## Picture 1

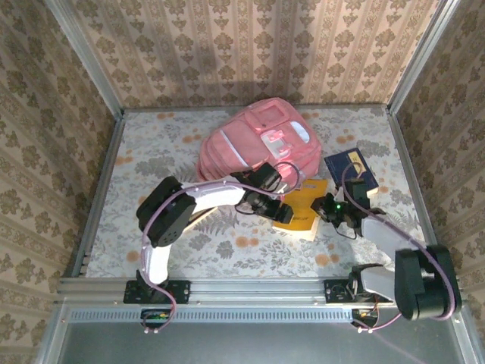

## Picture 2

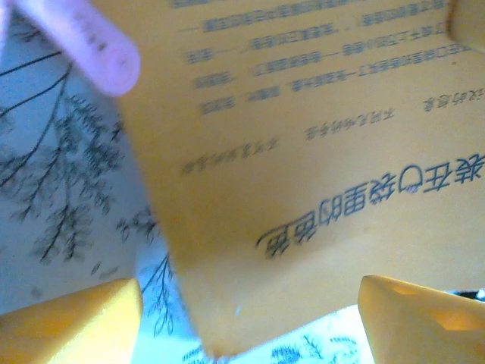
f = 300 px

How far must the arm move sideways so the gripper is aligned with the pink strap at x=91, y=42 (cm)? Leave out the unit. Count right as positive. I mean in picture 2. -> -4.2
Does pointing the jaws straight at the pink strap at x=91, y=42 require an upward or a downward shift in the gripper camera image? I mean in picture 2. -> up
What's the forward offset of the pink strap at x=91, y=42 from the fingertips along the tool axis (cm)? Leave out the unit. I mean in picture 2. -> 1.6
